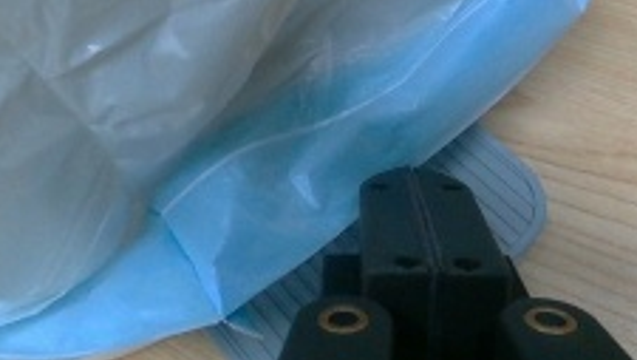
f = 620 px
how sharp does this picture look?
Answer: a bit soft and blurry
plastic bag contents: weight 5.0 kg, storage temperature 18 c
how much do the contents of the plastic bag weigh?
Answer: the contents of the bag weigh 5.0 kg.
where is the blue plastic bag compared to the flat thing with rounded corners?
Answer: the bag is lying on top of part of it.
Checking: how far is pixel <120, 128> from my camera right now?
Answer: about 75 millimetres
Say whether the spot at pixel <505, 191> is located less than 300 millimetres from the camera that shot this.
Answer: yes
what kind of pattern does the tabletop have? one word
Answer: woodgrain
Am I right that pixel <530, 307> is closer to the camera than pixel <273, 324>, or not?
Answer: yes
